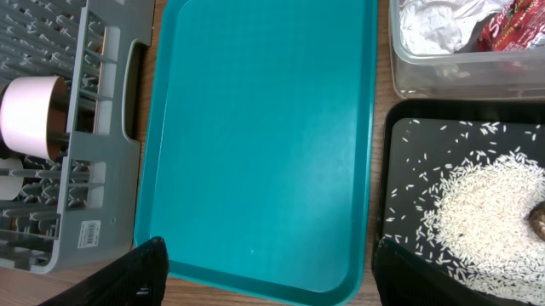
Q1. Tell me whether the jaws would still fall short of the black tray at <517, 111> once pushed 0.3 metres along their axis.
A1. No.

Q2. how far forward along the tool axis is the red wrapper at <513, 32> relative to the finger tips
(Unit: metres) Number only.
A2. 0.221

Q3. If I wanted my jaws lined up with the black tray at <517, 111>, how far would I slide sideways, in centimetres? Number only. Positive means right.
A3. 23.5

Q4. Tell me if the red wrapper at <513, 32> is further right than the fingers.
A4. Yes.

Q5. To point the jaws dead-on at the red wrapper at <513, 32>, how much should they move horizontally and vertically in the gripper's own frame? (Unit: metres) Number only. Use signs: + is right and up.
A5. (0.236, 0.066)

